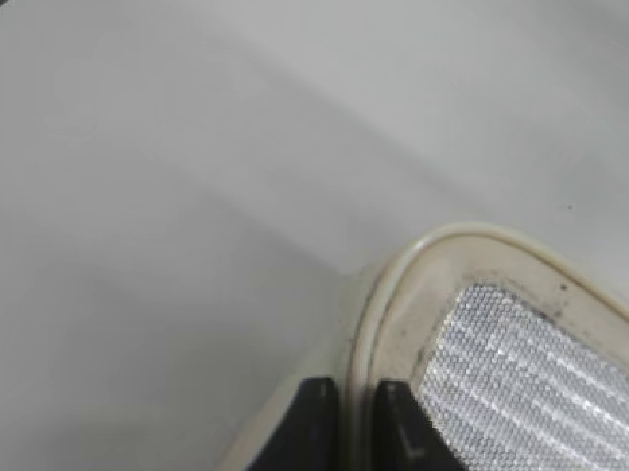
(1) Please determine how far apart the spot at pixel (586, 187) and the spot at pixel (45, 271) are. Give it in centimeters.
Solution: around 25.9 cm
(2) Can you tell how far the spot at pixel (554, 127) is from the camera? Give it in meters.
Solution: around 0.353 m
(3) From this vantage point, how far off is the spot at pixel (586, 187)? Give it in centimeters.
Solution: around 33.8 cm
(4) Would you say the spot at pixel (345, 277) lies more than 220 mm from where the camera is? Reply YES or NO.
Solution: YES
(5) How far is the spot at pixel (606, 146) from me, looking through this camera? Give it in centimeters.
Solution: around 35.4 cm
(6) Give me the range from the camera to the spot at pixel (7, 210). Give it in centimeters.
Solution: around 26.9 cm
